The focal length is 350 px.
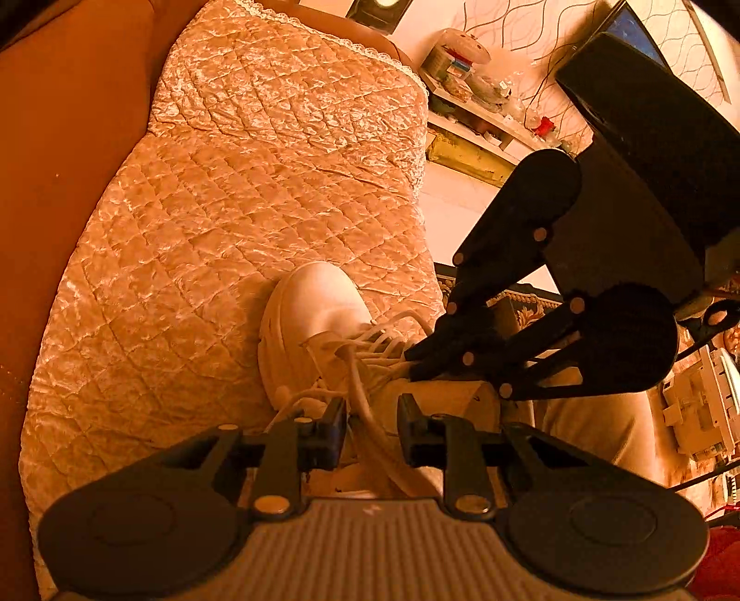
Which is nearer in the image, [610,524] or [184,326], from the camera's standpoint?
[610,524]

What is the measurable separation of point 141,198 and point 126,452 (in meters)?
0.301

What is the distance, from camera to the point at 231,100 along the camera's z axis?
0.437 metres

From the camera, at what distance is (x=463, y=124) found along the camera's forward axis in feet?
4.830

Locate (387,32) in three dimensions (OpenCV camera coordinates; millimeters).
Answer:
(66, -1325, 1153)

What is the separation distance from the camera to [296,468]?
0.072 m

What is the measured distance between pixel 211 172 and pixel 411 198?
1.126ft

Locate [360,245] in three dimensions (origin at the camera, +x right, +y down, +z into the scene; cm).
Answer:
(-1.7, -10.4, 45.5)

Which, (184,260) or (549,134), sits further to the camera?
(549,134)

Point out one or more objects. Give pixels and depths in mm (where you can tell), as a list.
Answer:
- quilted velvet cover (240, 194): 409 mm
- loose white lace (366, 411)
- wall TV (633, 32)
- white high-top shoe (318, 313): 291 mm

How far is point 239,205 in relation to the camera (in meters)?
0.398

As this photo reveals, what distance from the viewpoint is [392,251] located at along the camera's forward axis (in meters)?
0.477

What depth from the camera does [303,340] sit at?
0.891 feet

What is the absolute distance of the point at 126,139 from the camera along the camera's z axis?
346 millimetres

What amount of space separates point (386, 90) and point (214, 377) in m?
0.572

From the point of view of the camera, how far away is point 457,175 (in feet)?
5.423

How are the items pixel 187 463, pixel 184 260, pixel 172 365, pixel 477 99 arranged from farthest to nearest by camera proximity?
pixel 477 99 > pixel 184 260 > pixel 172 365 > pixel 187 463

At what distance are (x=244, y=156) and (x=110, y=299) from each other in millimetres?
301
